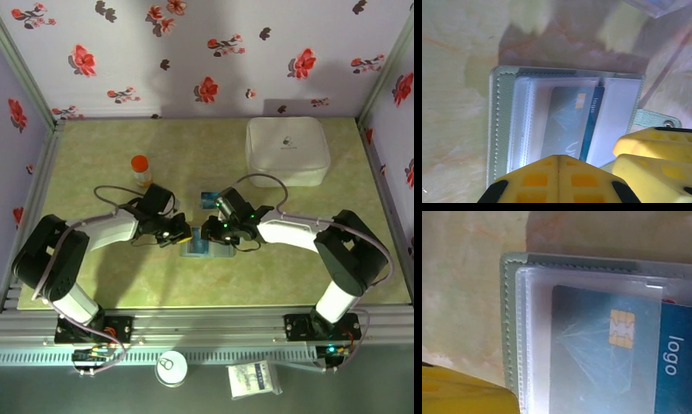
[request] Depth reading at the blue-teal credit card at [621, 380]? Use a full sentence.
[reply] From the look of it, the blue-teal credit card at [621, 380] is 11.5 centimetres from the camera.
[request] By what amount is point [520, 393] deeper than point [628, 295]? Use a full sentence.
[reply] Relative to the camera, point [520, 393] is deeper than point [628, 295] by 4.2 centimetres.
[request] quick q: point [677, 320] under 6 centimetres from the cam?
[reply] No.
